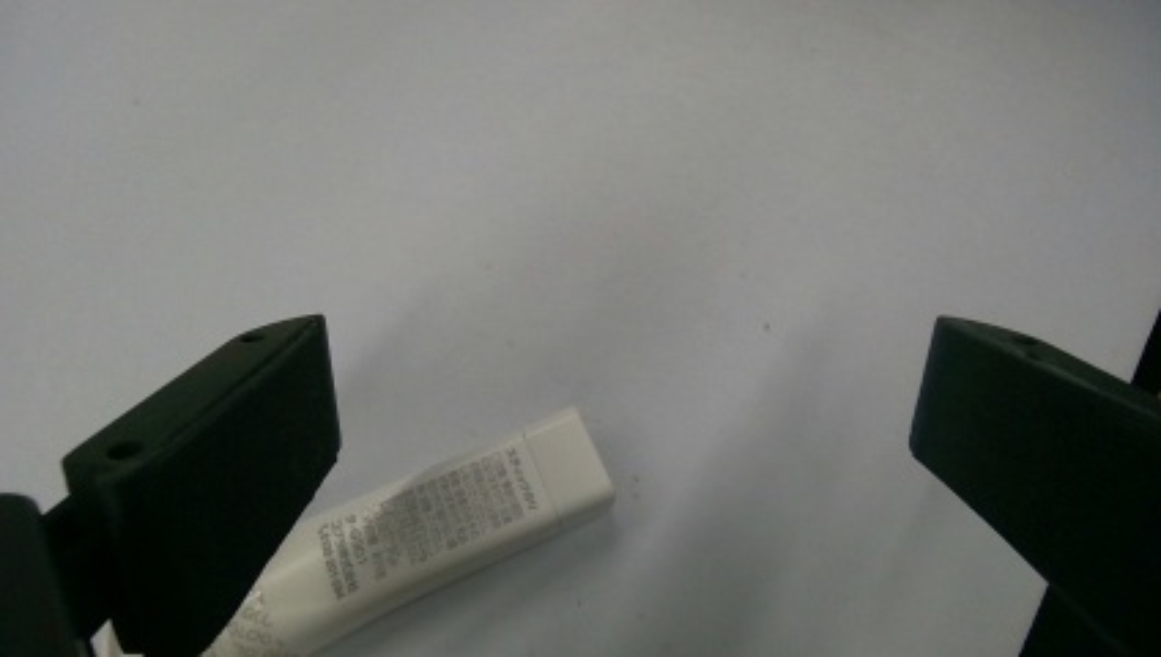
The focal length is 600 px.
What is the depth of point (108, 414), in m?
0.141
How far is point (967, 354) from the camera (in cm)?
8.0
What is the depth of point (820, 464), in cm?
13.2
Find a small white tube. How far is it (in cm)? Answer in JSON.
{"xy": [442, 524], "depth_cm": 10.9}
